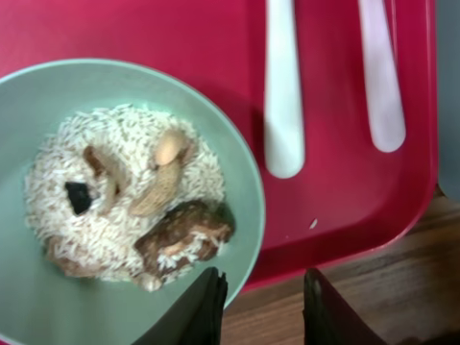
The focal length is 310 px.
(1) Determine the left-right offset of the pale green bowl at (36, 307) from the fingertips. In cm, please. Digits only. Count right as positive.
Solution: -9.7
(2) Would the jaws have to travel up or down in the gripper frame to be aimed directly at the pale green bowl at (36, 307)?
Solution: down
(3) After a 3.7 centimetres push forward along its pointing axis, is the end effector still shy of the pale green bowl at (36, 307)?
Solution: No
